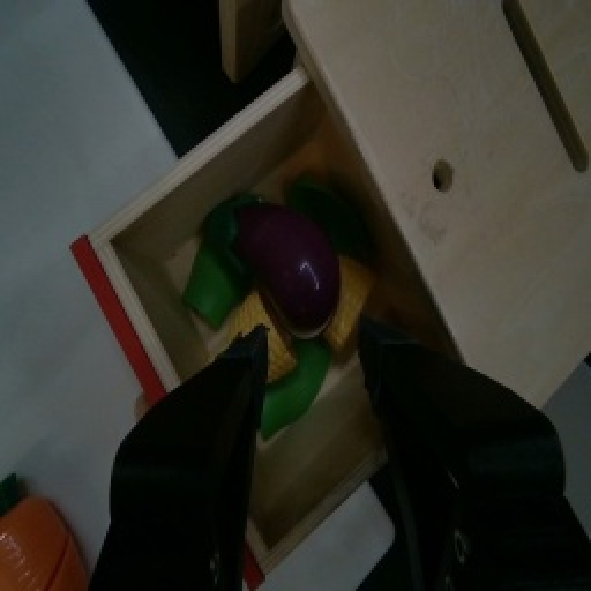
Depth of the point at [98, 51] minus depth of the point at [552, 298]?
7.1 cm.
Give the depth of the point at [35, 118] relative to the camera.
20.3 cm.
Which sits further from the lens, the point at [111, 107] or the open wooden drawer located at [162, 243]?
The point at [111, 107].
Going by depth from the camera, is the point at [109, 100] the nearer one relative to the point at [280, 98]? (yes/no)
No.
